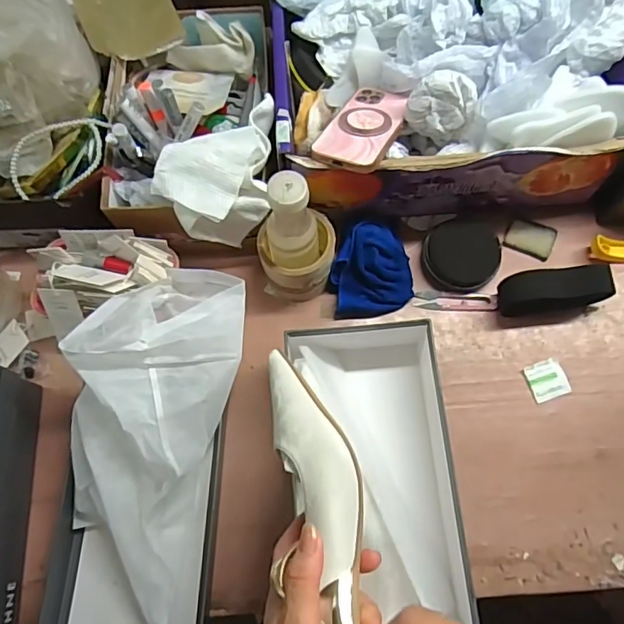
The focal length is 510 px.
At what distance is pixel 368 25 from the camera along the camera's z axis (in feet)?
1.931

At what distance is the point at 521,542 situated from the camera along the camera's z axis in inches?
21.37

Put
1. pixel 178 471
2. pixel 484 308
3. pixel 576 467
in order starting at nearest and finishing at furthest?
pixel 178 471 → pixel 576 467 → pixel 484 308

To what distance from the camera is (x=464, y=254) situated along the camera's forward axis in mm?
626

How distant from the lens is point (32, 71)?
21.19 inches

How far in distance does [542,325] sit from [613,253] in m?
0.131

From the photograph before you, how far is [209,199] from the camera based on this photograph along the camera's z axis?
0.551 metres

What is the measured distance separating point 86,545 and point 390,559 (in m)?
0.330

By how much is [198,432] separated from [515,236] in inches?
18.10

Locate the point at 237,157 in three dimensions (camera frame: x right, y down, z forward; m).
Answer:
(-0.079, -0.163, 0.540)

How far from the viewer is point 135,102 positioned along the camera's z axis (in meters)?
0.591

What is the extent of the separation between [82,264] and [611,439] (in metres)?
0.636

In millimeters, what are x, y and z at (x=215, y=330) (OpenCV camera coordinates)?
(-101, 20, 531)

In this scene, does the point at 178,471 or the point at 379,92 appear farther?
the point at 379,92

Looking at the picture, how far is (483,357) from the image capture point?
0.610m

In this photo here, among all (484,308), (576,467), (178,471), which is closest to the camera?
(178,471)

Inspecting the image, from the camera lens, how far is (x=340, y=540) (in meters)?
0.326

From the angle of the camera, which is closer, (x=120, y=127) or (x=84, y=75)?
(x=120, y=127)

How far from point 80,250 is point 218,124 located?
24.7 centimetres

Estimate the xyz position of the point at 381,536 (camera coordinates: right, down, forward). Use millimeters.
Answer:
(66, 213, 485)

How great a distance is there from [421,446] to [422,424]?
0.99 inches

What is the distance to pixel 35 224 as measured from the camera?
69.3 cm
